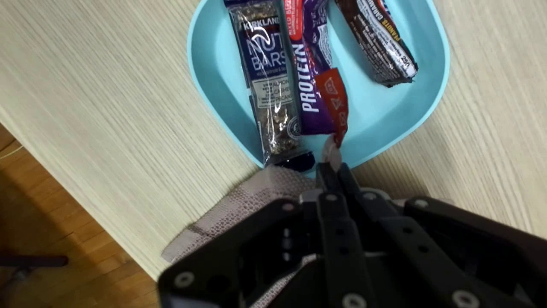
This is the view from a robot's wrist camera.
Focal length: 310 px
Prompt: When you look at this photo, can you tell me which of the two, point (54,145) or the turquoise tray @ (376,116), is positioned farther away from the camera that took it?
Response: point (54,145)

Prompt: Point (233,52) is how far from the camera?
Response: around 11.2 inches

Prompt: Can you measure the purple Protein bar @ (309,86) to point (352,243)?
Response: around 7.3 inches

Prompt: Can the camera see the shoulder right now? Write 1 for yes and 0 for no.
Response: 0

